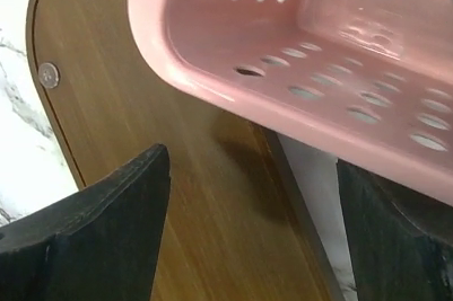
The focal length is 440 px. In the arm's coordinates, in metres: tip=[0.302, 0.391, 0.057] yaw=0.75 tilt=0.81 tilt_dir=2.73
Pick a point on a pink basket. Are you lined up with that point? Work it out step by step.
Pink basket: pixel (328, 34)
Where the gripper would land if lowered vertically: (269, 144)
Gap right in the picture ~ 0.016 m
Gap up in the picture ~ 0.040 m
Picture right, in the arm's axes = (cos(yaw), sin(yaw)) = (cos(0.75), sin(0.75)) = (0.732, 0.682)
Picture up, in the arm's axes = (-sin(yaw), cos(yaw)) = (-0.682, 0.732)
Move = gap right * picture right + gap up * picture up = 0.016 * (0.732, 0.682) + 0.040 * (-0.682, 0.732) = (-0.016, 0.040) m
New position = tip + move = (0.302, 0.391) + (-0.016, 0.040) = (0.286, 0.431) m
Distance to move = sqrt((-0.016)**2 + 0.040**2) = 0.043 m
Lined up (within 0.02 m)? 0.043 >= 0.02, so no
